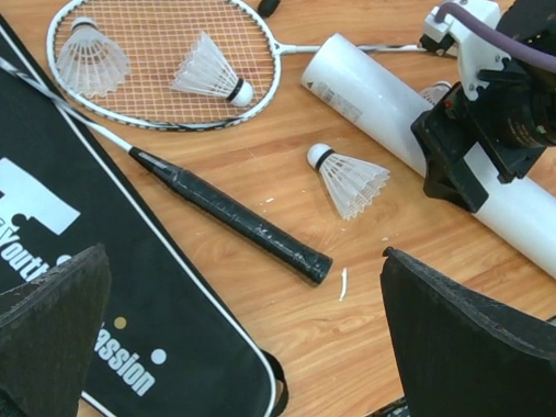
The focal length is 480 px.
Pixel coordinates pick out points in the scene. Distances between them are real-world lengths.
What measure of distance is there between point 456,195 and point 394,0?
0.337 metres

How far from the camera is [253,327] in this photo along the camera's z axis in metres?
0.409

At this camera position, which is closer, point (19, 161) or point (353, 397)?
point (19, 161)

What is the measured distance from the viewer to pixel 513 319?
96 millimetres

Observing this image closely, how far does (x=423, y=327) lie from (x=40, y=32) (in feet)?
1.578

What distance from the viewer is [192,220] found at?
429mm

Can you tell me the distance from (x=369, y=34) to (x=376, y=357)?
0.394 metres

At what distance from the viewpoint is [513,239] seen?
1.700 feet

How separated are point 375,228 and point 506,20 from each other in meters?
0.230

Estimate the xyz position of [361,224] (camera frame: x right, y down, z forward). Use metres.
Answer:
(0.083, 0.016, 0.487)

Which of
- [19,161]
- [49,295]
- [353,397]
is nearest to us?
[49,295]

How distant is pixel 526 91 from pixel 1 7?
0.487m

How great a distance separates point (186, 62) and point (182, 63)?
1.5cm

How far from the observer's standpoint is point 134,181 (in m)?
0.425

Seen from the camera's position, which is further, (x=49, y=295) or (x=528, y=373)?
(x=49, y=295)

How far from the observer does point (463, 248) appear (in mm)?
516

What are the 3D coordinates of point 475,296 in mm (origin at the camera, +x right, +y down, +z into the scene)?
(44, 20, 109)

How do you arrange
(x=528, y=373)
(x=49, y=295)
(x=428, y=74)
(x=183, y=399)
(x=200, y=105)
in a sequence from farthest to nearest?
(x=428, y=74) → (x=200, y=105) → (x=183, y=399) → (x=49, y=295) → (x=528, y=373)

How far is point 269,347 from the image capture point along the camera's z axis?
1.333 ft

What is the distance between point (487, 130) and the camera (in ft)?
1.295

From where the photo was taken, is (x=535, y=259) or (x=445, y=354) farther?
(x=535, y=259)

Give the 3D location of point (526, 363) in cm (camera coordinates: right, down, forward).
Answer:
(3.9, 2.4, 7.6)

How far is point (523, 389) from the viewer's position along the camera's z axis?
0.077m
